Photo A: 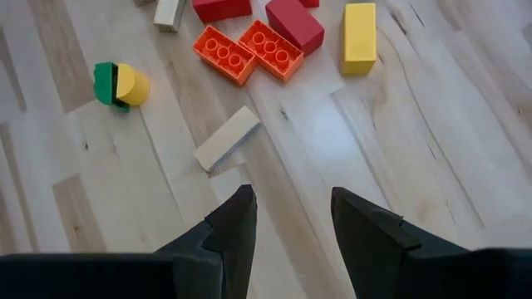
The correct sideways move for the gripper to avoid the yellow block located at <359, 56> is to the left.
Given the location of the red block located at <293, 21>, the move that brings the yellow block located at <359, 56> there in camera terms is 2.5 inches left, 1.6 inches up and 0.5 inches forward.
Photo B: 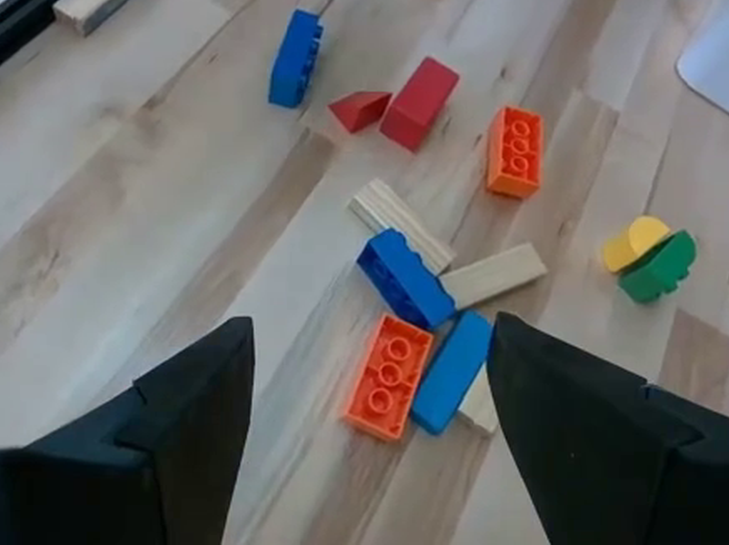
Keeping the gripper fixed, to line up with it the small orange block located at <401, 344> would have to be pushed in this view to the left.
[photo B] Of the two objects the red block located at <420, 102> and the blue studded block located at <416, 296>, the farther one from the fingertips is the red block.
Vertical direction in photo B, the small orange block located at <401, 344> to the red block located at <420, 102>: up.
